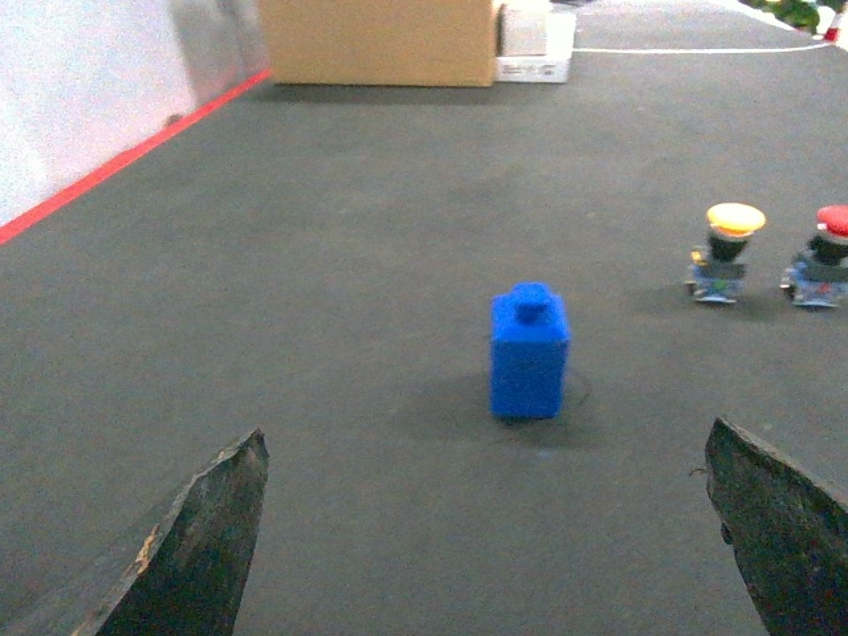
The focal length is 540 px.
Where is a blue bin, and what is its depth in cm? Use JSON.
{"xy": [531, 337], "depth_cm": 32.4}
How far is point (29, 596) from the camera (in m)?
0.284
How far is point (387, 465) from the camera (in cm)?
34.3
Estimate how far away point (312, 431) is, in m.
0.368
